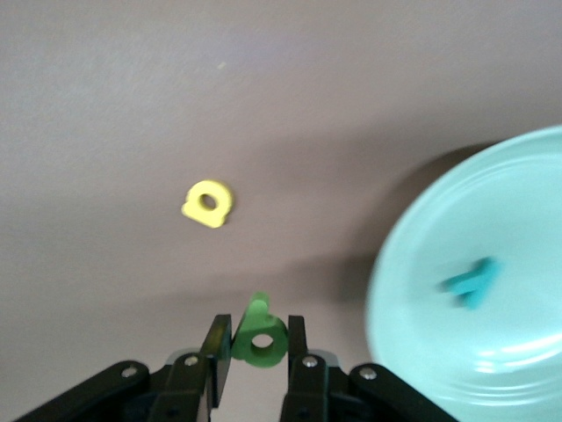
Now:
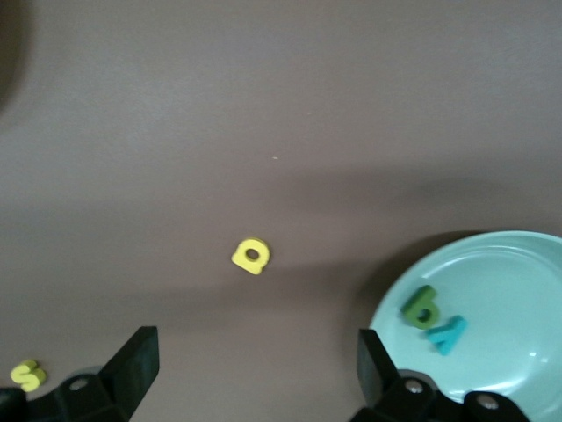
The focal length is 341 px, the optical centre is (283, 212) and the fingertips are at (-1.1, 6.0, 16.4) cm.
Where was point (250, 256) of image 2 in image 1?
[206, 204]
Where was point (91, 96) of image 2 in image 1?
out of view
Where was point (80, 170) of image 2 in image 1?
out of view
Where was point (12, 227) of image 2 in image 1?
out of view
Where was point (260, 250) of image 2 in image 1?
[219, 194]
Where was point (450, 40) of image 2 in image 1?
out of view
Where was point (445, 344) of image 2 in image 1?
[473, 295]
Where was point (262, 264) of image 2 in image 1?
[223, 213]
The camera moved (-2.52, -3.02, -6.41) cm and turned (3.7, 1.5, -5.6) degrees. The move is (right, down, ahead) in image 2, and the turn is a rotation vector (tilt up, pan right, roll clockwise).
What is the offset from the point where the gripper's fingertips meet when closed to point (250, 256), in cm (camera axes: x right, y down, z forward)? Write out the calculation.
In image 1: (206, 204)
Lens distortion: small
Corrected for the turn = (206, 204) rotated by (-3.7, -1.5, 5.6) degrees = (197, 218)
Parallax in x = 197 - 250 = -53 px
Pixels from centre = 197 - 283 = -86 px
Depth = (focal length * move right - pixels from centre * move ahead) / parallax = (341 * (-2.52) - (-86) * (-6.41)) / (-53) = (-859.32 - 551.26) / (-53) = -1410.58 / (-53) = 26.6 cm
Right of the camera = (x - centre x) * depth / focal length = (250 - 283) * 26.6 / 341 = -2.6 cm
Down from the camera = (y - centre y) * depth / focal length = (256 - 212) * 26.6 / 341 = 3.4 cm
Offset = (right, down, depth) - fingertips = (-2.6, 3.4, 26.6) - (-1.1, 6.0, 16.4) = (-1.5, -2.6, 10.2) cm
Between the fingers? no
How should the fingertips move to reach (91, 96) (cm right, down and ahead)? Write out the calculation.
In image 1: out of view, so can't triangulate
Estimated depth ~ 24.4 cm
Right of the camera ~ -13.9 cm
Down from the camera ~ -8.4 cm
Offset = (right, down, depth) - fingertips = (-13.9, -8.4, 24.4) - (-1.1, 6.0, 16.4) = (-12.8, -14.4, 8.0) cm
Between the fingers? no
